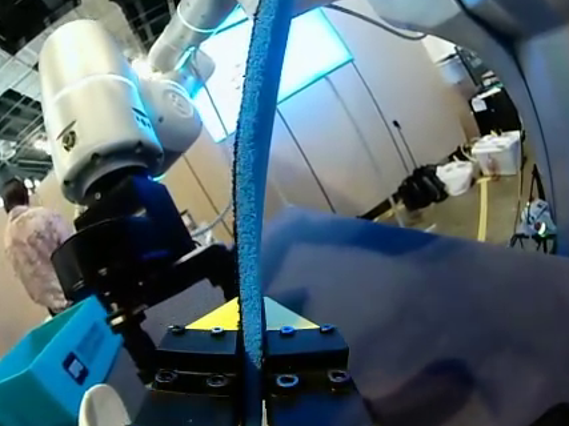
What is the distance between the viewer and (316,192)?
2260 mm

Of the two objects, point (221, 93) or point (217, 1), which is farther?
point (221, 93)

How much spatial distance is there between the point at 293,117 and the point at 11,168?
6.650m

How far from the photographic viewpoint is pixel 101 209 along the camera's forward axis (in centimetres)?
16.9

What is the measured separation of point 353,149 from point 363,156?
0.330ft

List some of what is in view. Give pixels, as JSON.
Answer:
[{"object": "insole", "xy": [259, 172]}]

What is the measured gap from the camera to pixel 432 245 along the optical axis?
1.220 feet

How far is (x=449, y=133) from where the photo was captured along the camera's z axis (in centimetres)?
234.5

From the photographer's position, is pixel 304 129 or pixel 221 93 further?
pixel 304 129

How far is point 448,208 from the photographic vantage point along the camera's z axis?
1869mm

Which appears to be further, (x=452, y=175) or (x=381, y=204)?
(x=381, y=204)

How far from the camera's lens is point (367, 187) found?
7.589ft

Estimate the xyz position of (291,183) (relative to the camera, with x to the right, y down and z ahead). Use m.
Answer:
(0.054, -0.235, 2.216)

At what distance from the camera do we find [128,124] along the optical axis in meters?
0.181

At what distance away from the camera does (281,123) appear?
82.77 inches

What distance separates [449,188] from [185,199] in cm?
209.7

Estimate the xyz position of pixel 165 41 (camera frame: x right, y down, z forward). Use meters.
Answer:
(-0.249, -0.369, 0.487)

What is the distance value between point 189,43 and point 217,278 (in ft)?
1.675
